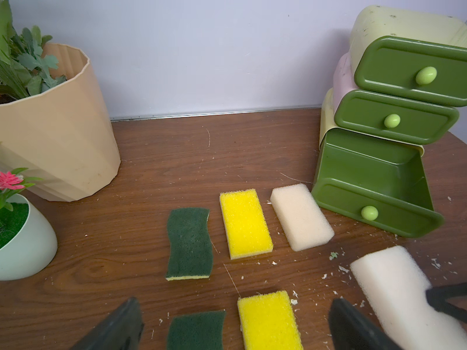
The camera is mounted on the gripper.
1. For alignment with the yellow sponge at (x=249, y=241), would you move the gripper left or right?
A) left
B) right
B
2. Check the distance from my fingertips to the pale sponge at (x=306, y=226).
A) 269mm
B) 390mm
C) 185mm
D) 566mm
A
3. Could you tell me how far to the left or right the small white pot at (x=28, y=253) is from the fingers?
A) right 269mm
B) left 269mm
B
4. If the end effector travels 170mm straight along where it's pointed, does it stop short of the small white pot at (x=28, y=253)?
A) No
B) Yes
A
5. How far ahead of your fingertips is the yellow sponge at (x=249, y=241), counting only the way the gripper faces?
A) 384mm
B) 185mm
C) 267mm
B
